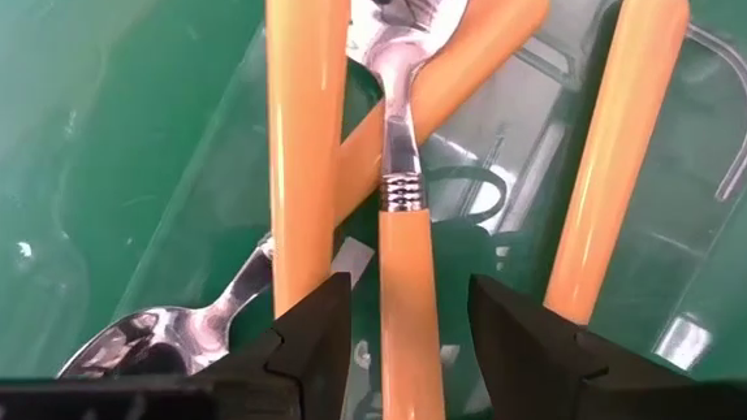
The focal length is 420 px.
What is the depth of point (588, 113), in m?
0.12
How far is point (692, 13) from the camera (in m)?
0.12
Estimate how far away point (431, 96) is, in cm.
10.5
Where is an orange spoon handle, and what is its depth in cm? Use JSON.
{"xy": [648, 37], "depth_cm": 10.6}
